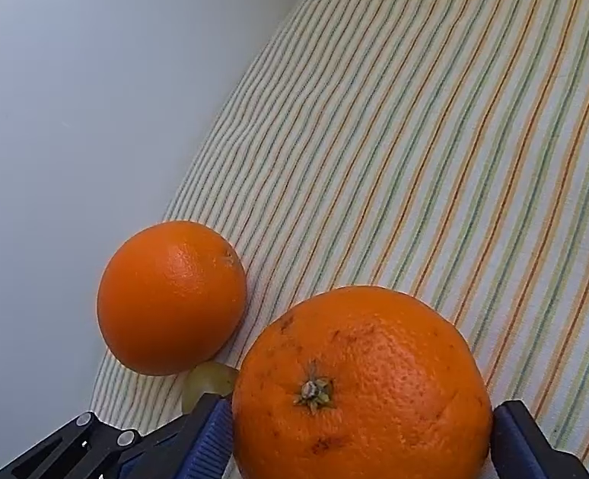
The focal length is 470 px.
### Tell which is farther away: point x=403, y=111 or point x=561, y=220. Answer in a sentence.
Between point x=403, y=111 and point x=561, y=220, the object deeper in the scene is point x=403, y=111.

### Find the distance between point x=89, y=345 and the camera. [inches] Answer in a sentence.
In camera coordinates, point x=89, y=345 has a depth of 11.1 inches.

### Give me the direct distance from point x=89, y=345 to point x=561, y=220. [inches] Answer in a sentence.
The Euclidean distance from point x=89, y=345 to point x=561, y=220 measures 10.9 inches.

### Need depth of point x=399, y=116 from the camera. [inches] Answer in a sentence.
In camera coordinates, point x=399, y=116 has a depth of 6.7 inches.

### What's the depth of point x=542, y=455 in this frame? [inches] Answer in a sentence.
From the viewpoint of this photo, point x=542, y=455 is 3.0 inches away.

